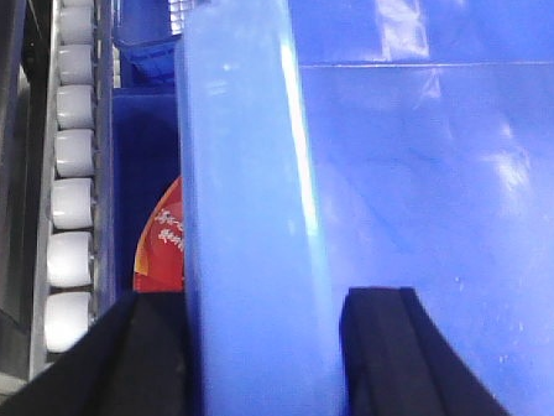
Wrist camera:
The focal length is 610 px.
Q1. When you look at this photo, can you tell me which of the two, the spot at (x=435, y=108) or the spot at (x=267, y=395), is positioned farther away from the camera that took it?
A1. The spot at (x=435, y=108)

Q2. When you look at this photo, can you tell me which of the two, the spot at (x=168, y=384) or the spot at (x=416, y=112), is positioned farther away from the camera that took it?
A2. The spot at (x=416, y=112)

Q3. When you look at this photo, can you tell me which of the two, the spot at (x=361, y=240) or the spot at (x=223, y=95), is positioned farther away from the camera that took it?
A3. The spot at (x=361, y=240)

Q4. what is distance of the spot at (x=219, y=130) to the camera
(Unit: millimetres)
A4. 97mm

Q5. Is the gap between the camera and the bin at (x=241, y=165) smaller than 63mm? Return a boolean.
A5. False

